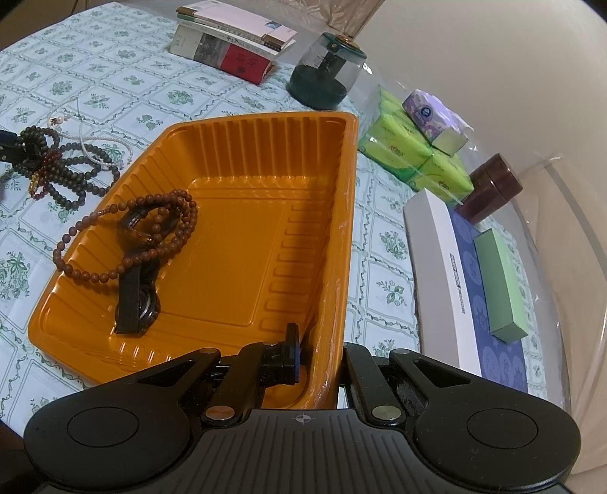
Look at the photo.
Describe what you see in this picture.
A black gripper reaches over an orange plastic tub holding a string of brown beads and a black object, on a table with a floral cloth, with books, a glass jar, tissue packs, boxes and more beads around it.

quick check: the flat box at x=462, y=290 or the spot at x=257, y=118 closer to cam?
the spot at x=257, y=118

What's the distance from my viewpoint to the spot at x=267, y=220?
9.8 in

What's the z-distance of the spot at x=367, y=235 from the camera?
15.1 in

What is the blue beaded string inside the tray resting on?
The beads are brown, not blue; they're on a black object.

